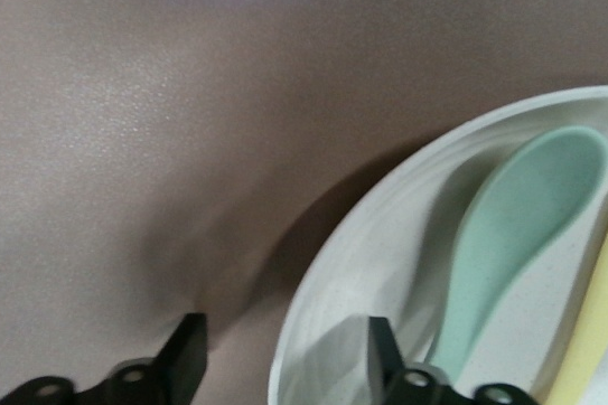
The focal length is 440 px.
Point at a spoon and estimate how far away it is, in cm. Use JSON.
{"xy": [538, 191], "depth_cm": 13.6}
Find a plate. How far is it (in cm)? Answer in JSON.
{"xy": [383, 262], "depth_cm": 15.3}
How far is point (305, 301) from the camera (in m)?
0.147
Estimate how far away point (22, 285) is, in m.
0.140
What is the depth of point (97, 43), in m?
0.122
